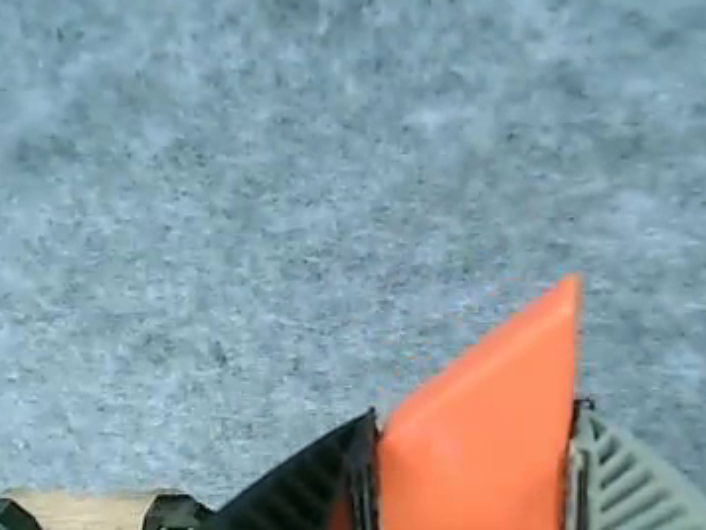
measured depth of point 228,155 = 15.2 centimeters
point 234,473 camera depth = 19.1 centimeters
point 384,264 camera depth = 15.5 centimeters
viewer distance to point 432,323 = 15.9 centimeters
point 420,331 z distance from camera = 16.1 centimeters
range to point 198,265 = 16.5 centimeters
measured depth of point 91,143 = 15.7 centimeters
